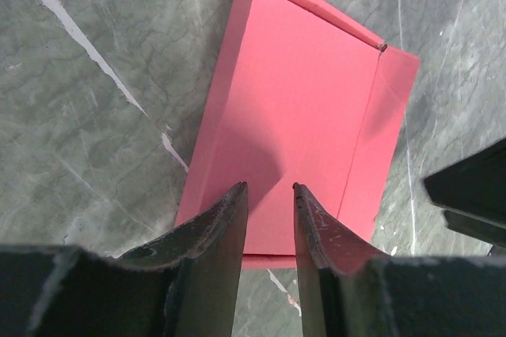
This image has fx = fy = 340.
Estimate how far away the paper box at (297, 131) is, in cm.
16.1
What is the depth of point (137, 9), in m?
0.139
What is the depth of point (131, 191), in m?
0.149
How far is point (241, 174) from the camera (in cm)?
15.0
